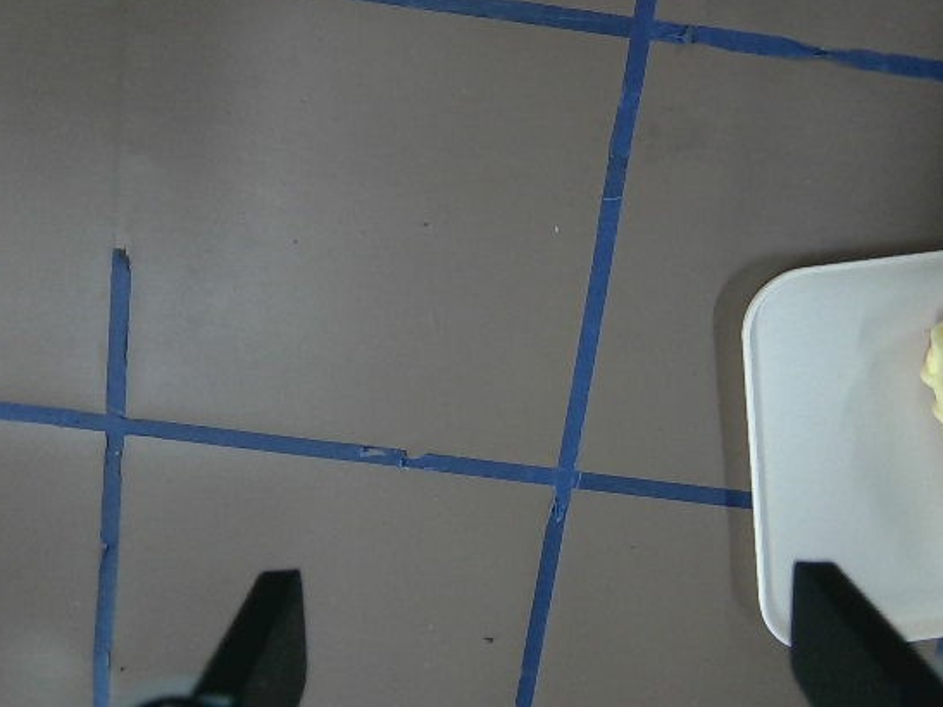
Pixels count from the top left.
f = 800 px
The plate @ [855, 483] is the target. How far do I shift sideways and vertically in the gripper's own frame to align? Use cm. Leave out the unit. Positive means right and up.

19.1, -7.7

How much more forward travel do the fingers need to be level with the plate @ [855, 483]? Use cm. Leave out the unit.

27.1

